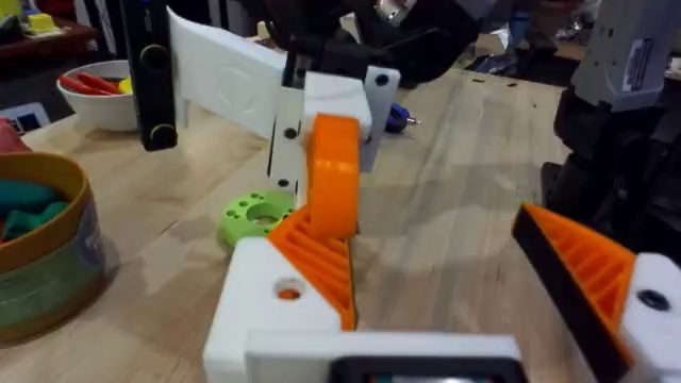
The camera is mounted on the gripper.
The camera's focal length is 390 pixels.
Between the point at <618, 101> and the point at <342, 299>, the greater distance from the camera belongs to the point at <618, 101>.
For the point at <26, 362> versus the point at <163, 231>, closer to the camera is the point at <26, 362>.
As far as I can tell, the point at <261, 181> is 495 millimeters from the camera.
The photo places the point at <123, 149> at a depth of 538 millimeters.
